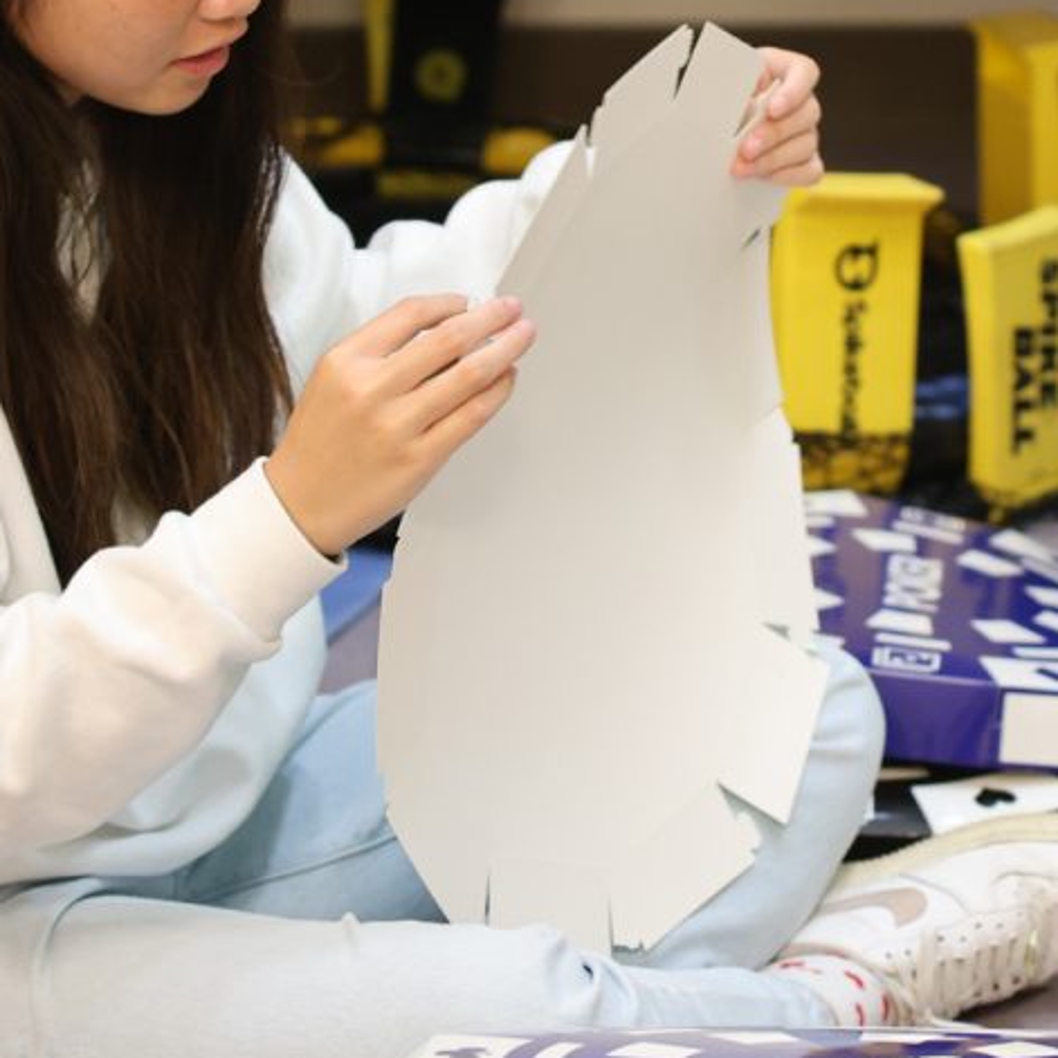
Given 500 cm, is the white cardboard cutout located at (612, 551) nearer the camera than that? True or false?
true
